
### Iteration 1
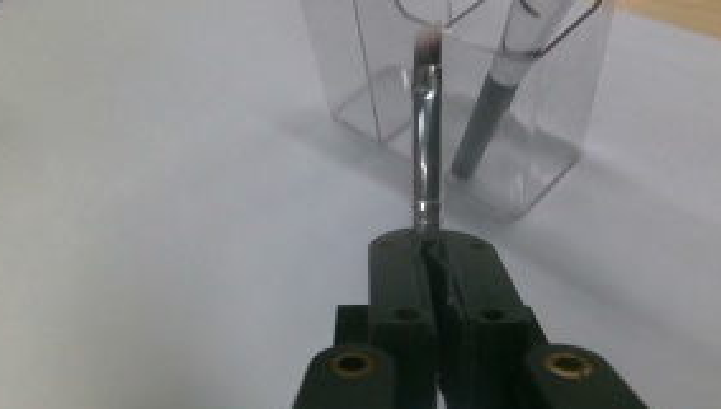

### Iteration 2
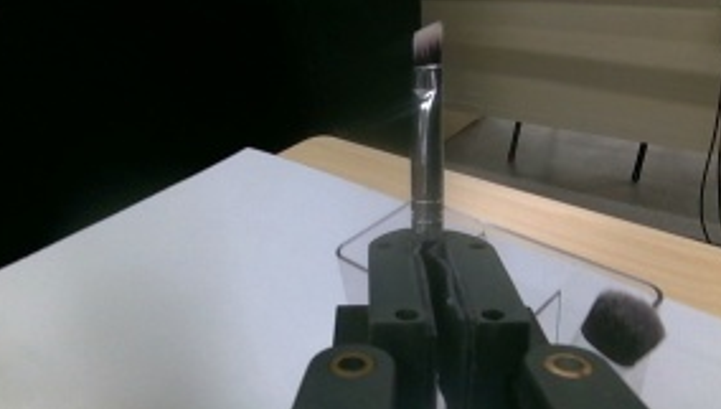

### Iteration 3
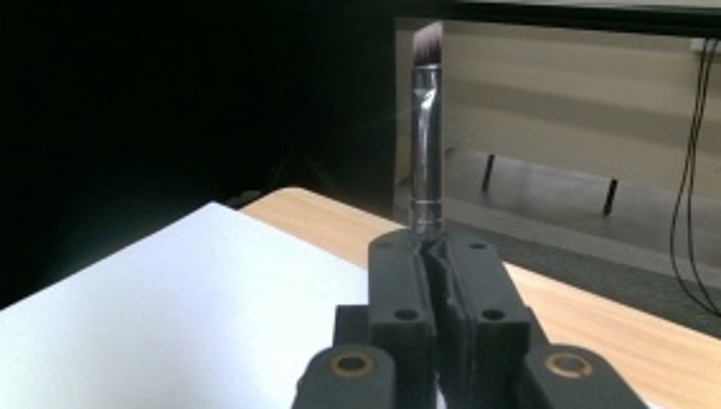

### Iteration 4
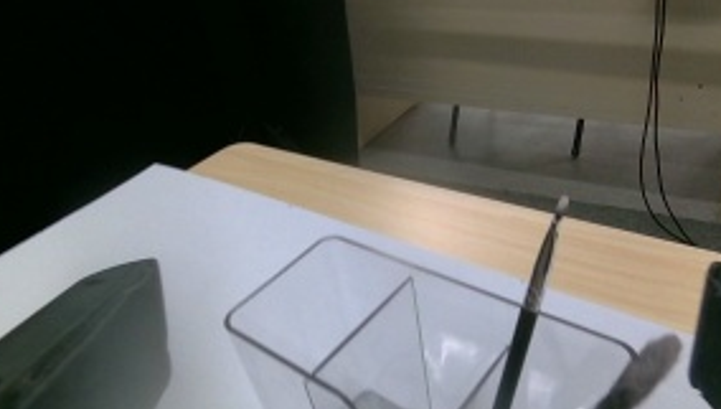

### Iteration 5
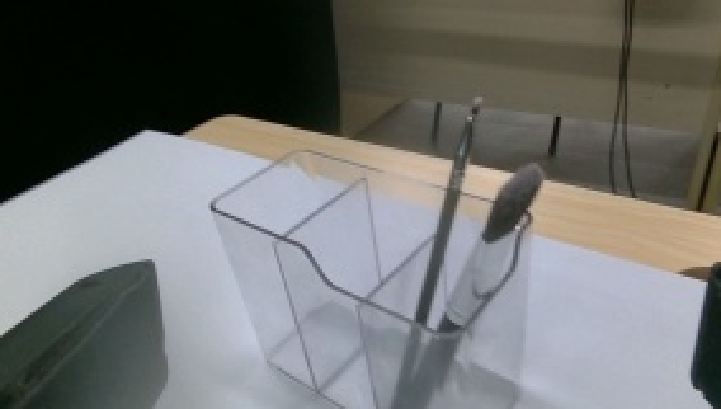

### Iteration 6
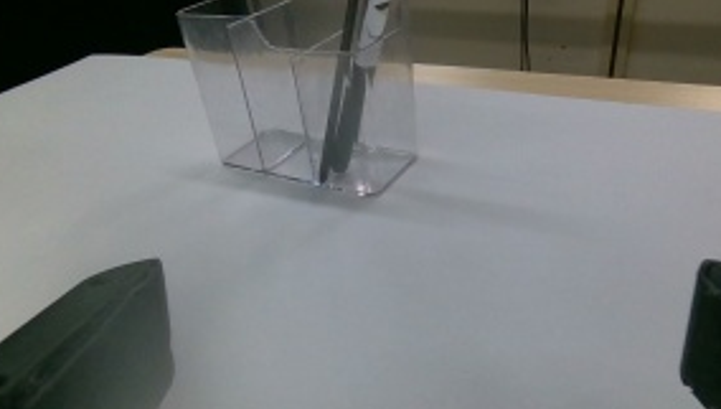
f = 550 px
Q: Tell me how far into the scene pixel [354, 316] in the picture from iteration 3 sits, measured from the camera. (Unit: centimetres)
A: 8.9
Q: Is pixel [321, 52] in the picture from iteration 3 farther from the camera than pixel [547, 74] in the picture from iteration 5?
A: No.
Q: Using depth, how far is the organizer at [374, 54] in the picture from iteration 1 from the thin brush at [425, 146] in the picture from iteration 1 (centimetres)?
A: 12.9
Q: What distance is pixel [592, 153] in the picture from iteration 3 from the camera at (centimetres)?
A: 141.8
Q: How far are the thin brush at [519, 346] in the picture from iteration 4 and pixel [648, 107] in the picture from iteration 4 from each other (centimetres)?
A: 125.7
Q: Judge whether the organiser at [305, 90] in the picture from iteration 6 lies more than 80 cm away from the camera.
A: No.
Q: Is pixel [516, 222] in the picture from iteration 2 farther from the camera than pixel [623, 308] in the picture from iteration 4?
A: Yes.
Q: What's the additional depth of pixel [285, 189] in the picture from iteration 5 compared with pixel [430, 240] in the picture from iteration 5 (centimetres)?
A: 3.7
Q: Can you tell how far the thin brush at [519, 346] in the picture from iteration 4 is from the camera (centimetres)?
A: 17.5
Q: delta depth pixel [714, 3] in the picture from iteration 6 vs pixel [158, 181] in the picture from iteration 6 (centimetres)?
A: 89.3
